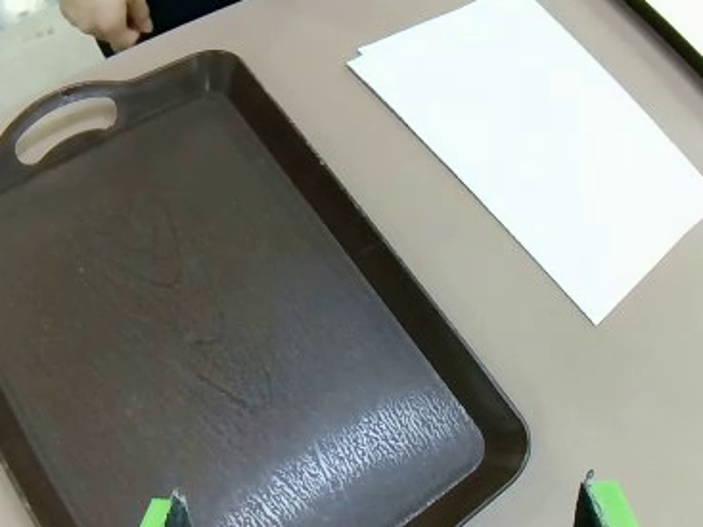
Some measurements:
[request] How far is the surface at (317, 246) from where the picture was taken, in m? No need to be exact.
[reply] 0.49 m
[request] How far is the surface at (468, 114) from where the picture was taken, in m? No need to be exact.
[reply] 0.57 m
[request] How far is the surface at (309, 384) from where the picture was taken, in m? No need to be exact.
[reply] 0.44 m
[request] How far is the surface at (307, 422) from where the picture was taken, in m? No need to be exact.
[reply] 0.43 m
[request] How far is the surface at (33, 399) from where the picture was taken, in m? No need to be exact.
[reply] 0.41 m
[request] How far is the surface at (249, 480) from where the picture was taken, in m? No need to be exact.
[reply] 0.41 m
